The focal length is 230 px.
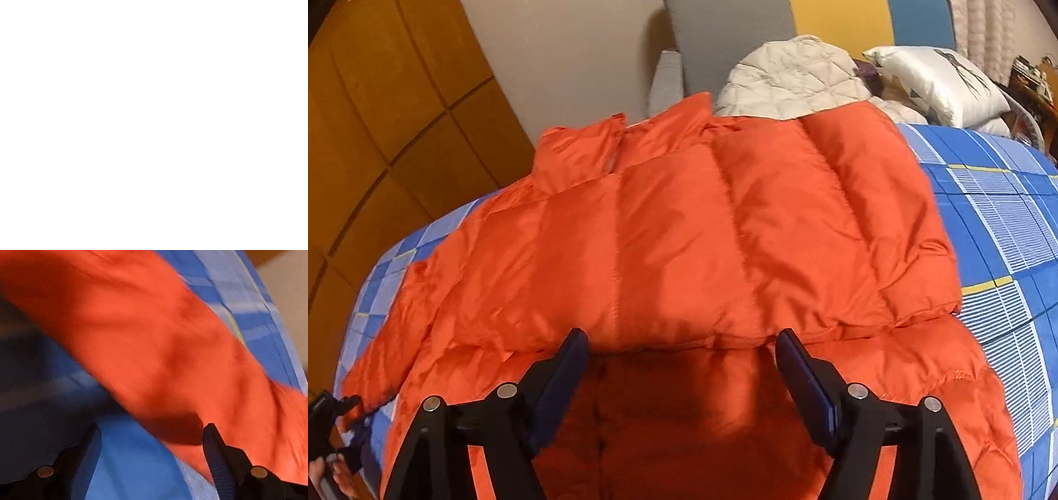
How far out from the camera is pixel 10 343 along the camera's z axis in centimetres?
10.5

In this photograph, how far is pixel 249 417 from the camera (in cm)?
17.1

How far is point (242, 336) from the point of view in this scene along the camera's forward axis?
0.26m

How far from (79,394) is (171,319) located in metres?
0.08

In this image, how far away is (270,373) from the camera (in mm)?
282

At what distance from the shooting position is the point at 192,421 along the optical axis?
0.14 m

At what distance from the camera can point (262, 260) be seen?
1151 mm

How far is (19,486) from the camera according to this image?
0.202 ft

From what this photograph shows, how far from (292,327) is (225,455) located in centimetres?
146.5

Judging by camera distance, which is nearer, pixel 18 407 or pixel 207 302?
pixel 18 407

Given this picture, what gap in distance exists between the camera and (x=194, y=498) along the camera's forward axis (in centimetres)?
14.6

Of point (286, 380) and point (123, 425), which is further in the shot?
point (286, 380)

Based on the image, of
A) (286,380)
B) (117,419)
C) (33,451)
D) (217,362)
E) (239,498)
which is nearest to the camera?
(239,498)

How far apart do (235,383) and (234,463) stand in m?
0.10

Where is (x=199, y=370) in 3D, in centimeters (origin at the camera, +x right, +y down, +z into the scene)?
(3.1, -0.3, 15.4)

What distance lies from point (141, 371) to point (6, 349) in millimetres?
77

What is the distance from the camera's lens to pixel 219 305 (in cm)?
25.3

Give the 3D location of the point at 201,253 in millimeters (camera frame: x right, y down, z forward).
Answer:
(67, -170, 278)

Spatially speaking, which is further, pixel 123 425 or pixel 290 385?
pixel 290 385

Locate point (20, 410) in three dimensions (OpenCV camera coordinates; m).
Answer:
(-0.068, 0.018, 0.100)

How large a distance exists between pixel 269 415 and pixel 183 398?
107 millimetres

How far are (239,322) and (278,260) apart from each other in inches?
51.90

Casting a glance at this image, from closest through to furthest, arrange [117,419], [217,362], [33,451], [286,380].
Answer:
[33,451]
[117,419]
[217,362]
[286,380]
